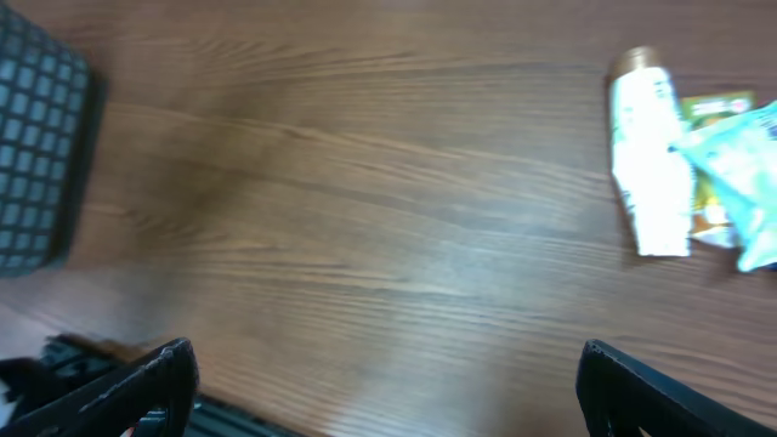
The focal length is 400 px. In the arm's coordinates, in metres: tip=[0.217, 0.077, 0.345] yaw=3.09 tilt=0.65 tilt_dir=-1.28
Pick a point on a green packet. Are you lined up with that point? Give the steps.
Green packet: at (710, 108)
Spot straight below the gripper: (466, 302)
Error right in the picture: about 0.235 m
Error up in the picture: about 0.184 m
Picture right, in the arm's axes = (cos(yaw), sin(yaw)) = (cos(3.09), sin(3.09)) = (-0.999, 0.052)
Picture up, in the arm's axes = (-sin(yaw), cos(yaw)) = (-0.052, -0.999)
Move = error right * picture right + error up * picture up = 0.235 * (-0.999, 0.052) + 0.184 * (-0.052, -0.999) = (-0.244, -0.172) m
Target = tip + move = (0.217, 0.077) + (-0.244, -0.172) = (-0.027, -0.095) m
Distance to move = sqrt((-0.244)^2 + (-0.172)^2) = 0.299 m
Lined up (within 0.02 m)? 0.299 >= 0.02, so no
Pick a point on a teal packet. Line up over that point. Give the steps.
Teal packet: at (730, 147)
Spot straight below the gripper: (466, 302)
Error right in the picture: about 0.232 m
Error up in the picture: about 0.137 m
Picture right, in the arm's axes = (cos(yaw), sin(yaw)) = (cos(3.09), sin(3.09)) = (-0.999, 0.052)
Picture up, in the arm's axes = (-sin(yaw), cos(yaw)) = (-0.052, -0.999)
Move = error right * picture right + error up * picture up = 0.232 * (-0.999, 0.052) + 0.137 * (-0.052, -0.999) = (-0.239, -0.125) m
Target = tip + move = (0.217, 0.077) + (-0.239, -0.125) = (-0.022, -0.048) m
Distance to move = sqrt((-0.239)^2 + (-0.125)^2) = 0.270 m
Lined up before moving (within 0.02 m)? 0.270 >= 0.02, so no
